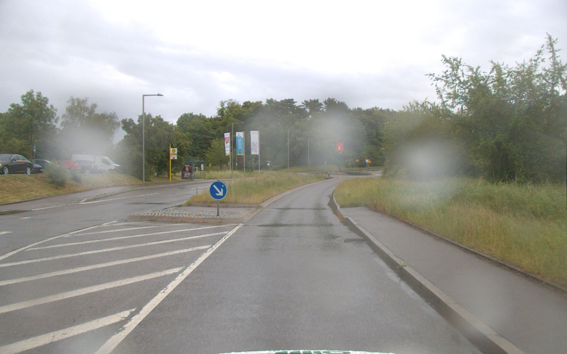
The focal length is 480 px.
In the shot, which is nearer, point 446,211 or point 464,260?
point 464,260

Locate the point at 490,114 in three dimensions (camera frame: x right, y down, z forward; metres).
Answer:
(10.52, -2.94, 24.78)

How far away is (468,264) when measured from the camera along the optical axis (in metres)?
7.49

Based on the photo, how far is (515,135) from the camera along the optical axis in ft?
81.8

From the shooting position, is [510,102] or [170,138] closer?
[510,102]

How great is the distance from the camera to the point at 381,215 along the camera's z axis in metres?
16.6

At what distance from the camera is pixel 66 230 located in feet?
39.9

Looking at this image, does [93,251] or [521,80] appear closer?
[93,251]

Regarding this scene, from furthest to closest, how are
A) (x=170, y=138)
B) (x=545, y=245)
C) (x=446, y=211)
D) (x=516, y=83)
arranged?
1. (x=170, y=138)
2. (x=516, y=83)
3. (x=446, y=211)
4. (x=545, y=245)

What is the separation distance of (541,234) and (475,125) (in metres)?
18.3

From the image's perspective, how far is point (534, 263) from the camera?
672cm

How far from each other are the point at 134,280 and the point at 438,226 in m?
7.49

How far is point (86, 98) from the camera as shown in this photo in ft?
255

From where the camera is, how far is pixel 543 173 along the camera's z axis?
75.4 ft

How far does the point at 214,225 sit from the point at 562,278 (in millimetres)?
9586

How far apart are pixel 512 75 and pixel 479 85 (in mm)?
1620

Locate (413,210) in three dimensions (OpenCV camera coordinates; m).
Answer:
(3.80, 1.05, 14.39)

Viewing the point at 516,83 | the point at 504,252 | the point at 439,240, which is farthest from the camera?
the point at 516,83

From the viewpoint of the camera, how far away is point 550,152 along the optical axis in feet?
77.9

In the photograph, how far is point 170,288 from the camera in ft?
20.7

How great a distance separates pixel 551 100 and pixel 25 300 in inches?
1064

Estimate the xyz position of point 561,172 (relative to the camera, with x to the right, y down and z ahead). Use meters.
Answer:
(13.91, -0.09, 24.27)

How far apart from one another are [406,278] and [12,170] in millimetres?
30836
